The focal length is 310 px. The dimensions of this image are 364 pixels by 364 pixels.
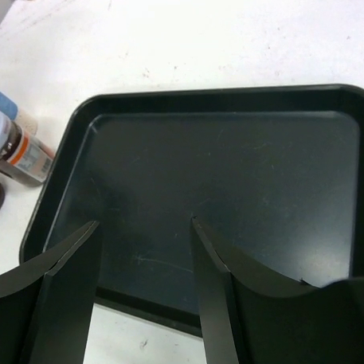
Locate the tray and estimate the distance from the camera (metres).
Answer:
[258, 167], 0.316 metres

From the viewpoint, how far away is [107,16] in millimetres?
509

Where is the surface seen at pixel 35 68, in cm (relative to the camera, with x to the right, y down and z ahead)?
(-25.3, -19.5, 52.1)

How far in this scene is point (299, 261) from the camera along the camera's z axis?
269 millimetres

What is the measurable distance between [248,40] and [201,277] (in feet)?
1.152

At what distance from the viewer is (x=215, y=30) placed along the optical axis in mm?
412

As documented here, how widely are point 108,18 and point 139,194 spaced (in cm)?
33.2

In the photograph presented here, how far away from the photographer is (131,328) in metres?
0.291

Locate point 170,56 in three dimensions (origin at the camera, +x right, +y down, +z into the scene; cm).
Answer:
(-1.7, -16.7, 42.0)

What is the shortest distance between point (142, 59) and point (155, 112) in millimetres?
103

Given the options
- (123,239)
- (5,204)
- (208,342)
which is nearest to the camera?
(208,342)

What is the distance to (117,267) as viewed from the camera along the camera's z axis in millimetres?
320

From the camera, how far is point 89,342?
29.8 cm

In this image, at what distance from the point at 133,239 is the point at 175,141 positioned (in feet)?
0.394

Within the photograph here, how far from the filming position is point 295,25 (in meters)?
0.373

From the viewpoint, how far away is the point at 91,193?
370 mm

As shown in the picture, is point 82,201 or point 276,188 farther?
point 82,201

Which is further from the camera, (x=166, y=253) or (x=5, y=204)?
(x=5, y=204)
